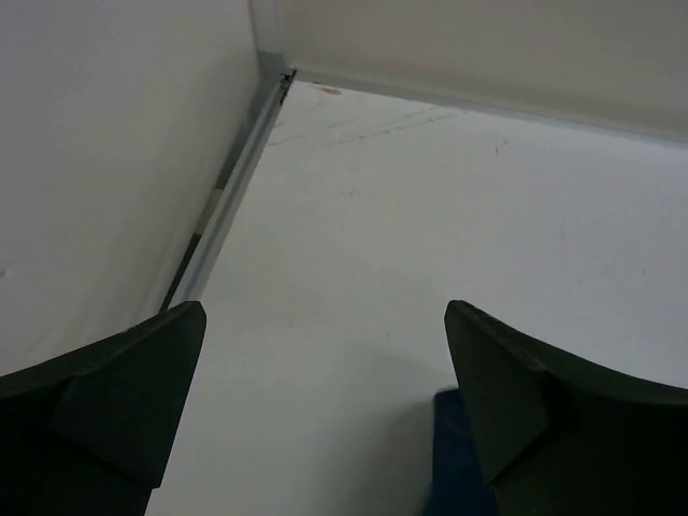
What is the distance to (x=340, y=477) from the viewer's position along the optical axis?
36.3 cm

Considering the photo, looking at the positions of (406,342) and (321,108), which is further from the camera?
(321,108)

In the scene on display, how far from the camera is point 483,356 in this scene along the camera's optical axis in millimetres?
111

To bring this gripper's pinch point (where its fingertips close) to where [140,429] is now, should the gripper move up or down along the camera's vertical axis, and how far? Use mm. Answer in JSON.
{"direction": "down", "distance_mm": 24}

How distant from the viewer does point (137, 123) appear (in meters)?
0.387

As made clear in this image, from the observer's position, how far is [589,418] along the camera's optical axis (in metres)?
0.064

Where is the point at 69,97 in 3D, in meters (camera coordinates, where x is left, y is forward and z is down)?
(0.194, 0.301, -0.121)

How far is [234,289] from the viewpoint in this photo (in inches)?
17.52

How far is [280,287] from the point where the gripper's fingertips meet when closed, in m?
0.302

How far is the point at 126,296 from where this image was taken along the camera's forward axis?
0.431 m

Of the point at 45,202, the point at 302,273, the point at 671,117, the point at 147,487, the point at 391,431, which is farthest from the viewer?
the point at 671,117

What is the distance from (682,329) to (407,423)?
11.87 inches

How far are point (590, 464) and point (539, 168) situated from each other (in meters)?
0.524

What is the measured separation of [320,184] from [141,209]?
0.202 meters

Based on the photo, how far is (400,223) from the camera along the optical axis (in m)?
0.483

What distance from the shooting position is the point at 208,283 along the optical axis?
1.470ft

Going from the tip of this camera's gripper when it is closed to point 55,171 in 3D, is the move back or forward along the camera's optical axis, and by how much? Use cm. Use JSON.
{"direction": "forward", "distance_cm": 15.5}

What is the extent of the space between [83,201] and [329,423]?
0.935 ft

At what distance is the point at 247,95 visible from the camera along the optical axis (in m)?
0.613

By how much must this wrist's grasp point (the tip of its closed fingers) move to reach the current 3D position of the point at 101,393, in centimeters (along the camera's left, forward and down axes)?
(4.4, -6.3, 1.1)

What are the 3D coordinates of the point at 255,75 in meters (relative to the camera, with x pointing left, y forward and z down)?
(0.122, 0.629, -0.284)

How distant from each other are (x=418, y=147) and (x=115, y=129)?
34.5 cm

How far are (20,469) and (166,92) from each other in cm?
43.0

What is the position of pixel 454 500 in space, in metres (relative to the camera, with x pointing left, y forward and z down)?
(-0.099, 0.349, 0.199)

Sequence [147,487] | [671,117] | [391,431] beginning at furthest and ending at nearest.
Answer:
[671,117], [391,431], [147,487]

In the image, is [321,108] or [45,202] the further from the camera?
[321,108]

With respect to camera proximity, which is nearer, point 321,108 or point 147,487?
point 147,487
